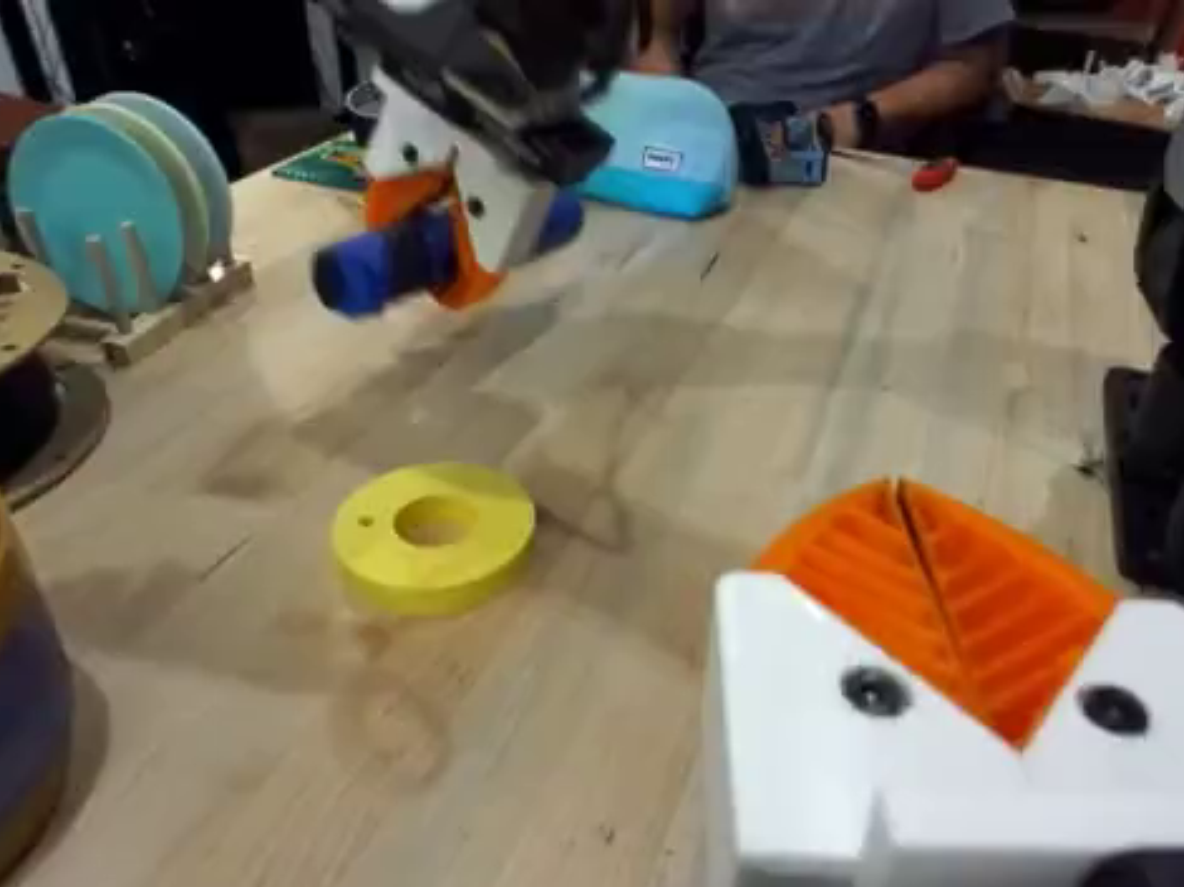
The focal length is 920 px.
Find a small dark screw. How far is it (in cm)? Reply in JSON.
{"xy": [872, 691], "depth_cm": 11.6}
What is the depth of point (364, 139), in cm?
78.5
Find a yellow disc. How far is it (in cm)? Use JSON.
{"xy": [437, 520], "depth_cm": 43.2}
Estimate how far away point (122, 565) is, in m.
0.402
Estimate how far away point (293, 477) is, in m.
0.458
